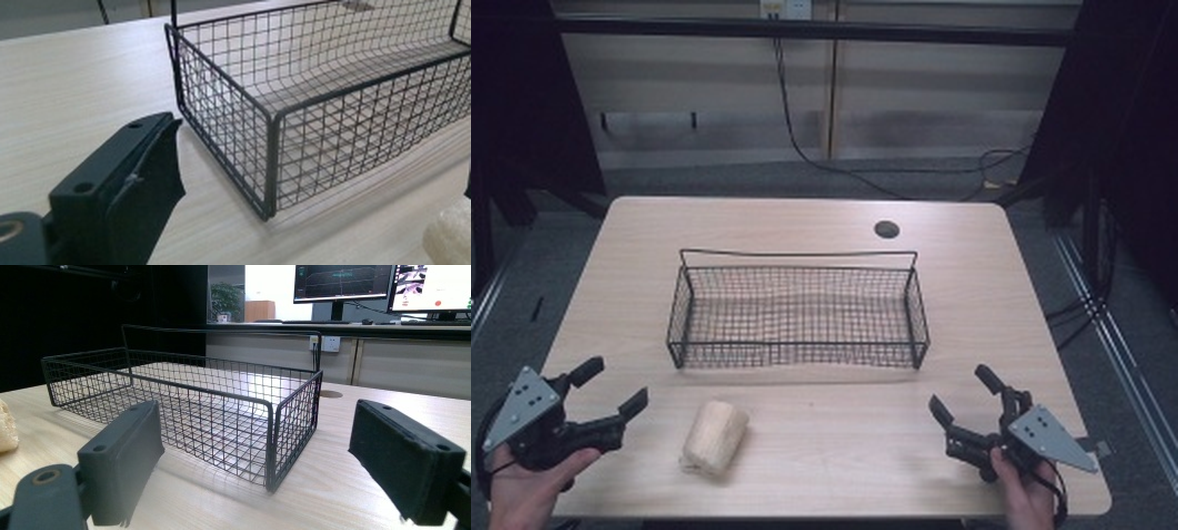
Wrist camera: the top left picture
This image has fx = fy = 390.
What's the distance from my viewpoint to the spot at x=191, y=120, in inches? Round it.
13
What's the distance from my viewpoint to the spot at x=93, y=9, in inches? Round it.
52
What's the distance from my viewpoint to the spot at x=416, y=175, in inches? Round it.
10
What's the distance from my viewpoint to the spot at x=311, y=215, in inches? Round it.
10
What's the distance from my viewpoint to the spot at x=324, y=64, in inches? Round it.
16
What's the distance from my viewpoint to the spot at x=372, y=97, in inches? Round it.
14
